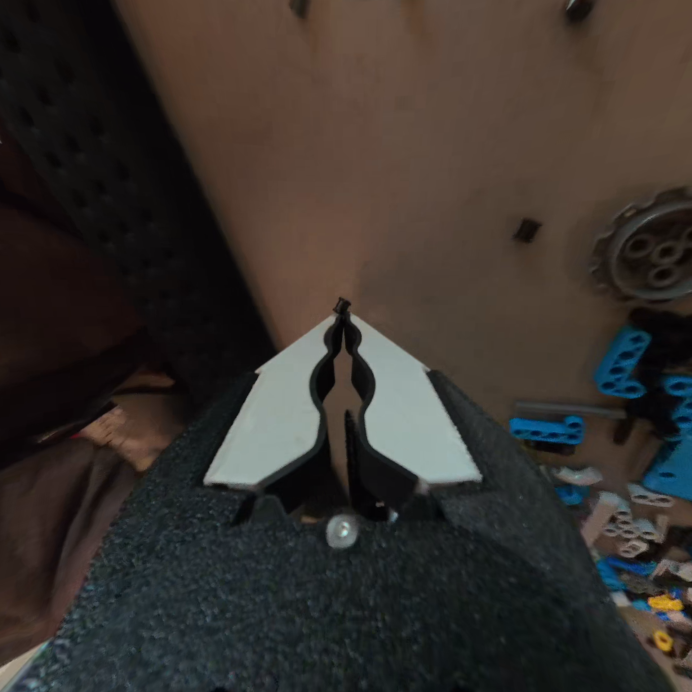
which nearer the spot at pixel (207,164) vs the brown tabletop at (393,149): brown tabletop at (393,149)
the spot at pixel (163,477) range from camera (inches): 2.5
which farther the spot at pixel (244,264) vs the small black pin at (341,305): spot at pixel (244,264)
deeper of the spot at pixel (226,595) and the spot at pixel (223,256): spot at pixel (223,256)
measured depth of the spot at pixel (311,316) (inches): 7.1
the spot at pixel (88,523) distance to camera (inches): 7.9
